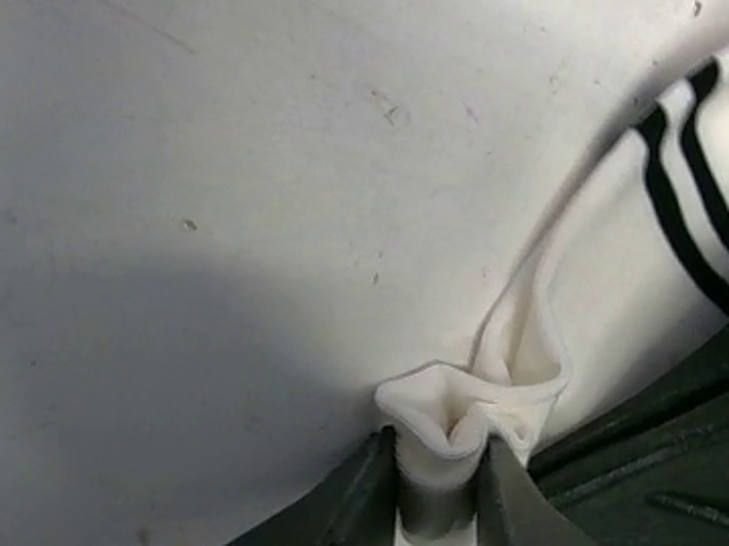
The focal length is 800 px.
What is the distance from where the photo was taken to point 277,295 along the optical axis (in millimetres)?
126

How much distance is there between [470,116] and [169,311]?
5.9cm

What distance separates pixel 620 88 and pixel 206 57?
0.276 ft

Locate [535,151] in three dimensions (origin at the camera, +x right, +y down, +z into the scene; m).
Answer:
(0.032, -0.022, 0.147)

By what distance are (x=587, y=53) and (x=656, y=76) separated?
0.023 meters

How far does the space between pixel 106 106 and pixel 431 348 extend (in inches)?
2.84

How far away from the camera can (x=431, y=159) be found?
134 mm

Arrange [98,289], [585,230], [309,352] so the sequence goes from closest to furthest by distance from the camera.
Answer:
[98,289]
[309,352]
[585,230]

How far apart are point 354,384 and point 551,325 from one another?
4.1 cm

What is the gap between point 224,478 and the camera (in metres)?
0.132

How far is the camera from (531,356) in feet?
0.506

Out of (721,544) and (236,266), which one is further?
(721,544)

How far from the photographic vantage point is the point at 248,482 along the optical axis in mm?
136

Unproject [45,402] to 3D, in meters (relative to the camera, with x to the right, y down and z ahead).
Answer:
(-0.043, 0.018, 0.111)

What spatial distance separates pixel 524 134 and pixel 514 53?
15 mm

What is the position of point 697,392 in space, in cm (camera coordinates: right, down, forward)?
(7.2, 2.6, 16.3)

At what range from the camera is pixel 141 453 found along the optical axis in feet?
0.401

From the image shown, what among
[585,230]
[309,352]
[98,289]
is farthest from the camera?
[585,230]

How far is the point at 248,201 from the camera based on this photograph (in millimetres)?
118

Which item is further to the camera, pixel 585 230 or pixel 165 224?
pixel 585 230

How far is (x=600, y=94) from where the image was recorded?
0.498ft

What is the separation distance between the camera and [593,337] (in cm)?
17.3
